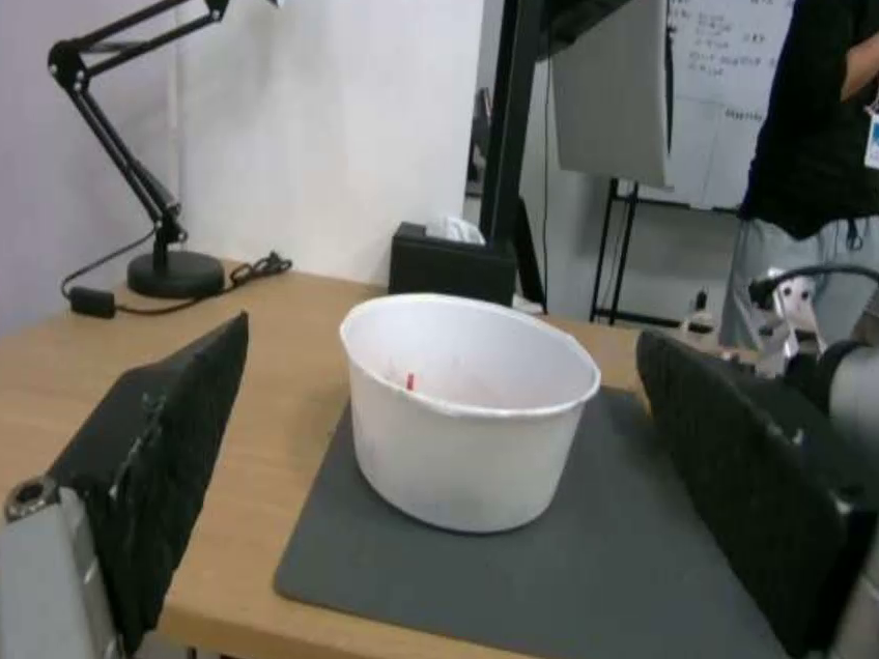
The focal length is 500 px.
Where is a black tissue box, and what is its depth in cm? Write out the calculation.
Position in the image: (451, 264)
Opposite edges: (389, 257), (515, 270)
Span in pixels = sqrt((515 - 389)^2 + (270 - 257)^2) = 127 px
Physical span: about 19.9 cm
Distance = focal length * physical span / span in pixels = 500 * 19.9 / 127 = 78.3 cm
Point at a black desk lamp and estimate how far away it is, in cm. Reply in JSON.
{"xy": [176, 274], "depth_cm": 78.1}
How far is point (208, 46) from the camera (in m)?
0.890
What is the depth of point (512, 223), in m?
1.027
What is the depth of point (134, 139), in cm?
91.3
